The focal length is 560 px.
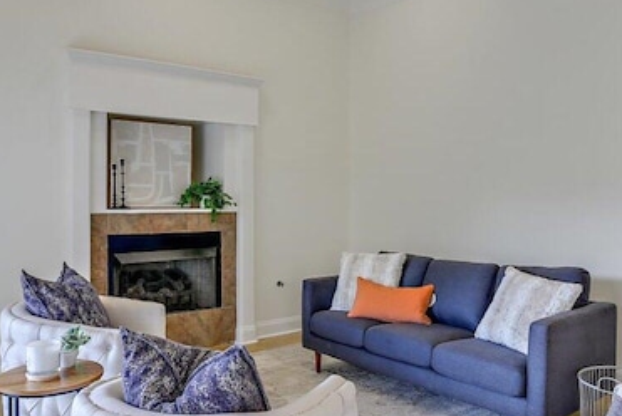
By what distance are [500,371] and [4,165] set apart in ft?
11.6

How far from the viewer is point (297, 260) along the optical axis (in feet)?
18.4

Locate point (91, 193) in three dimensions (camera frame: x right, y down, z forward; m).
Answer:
(-1.68, -0.11, 4.38)

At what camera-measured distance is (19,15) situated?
4.06 m

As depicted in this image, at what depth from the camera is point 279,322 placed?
5478mm

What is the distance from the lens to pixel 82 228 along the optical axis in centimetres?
431

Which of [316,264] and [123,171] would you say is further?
[316,264]

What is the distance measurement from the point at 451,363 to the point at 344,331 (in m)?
0.92

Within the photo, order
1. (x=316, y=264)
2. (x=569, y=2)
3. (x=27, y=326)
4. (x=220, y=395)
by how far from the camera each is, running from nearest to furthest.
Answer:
(x=220, y=395), (x=27, y=326), (x=569, y=2), (x=316, y=264)

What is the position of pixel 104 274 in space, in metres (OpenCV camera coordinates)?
(-1.60, 0.52, 4.44)

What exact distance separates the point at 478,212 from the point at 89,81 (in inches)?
128

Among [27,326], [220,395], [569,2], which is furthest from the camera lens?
[569,2]

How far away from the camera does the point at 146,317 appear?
11.5ft

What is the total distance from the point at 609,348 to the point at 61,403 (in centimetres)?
299

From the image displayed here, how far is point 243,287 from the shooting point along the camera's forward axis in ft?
17.0

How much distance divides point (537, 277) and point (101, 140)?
3.37m

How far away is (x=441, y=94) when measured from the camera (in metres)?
4.97

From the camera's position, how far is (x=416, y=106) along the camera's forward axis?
5.20 m

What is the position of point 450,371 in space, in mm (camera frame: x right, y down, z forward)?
(799, 934, 3183)

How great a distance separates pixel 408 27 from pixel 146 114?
2543 mm

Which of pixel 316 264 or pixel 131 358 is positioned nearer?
pixel 131 358

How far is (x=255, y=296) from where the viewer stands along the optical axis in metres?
5.28

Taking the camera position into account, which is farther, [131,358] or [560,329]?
[560,329]
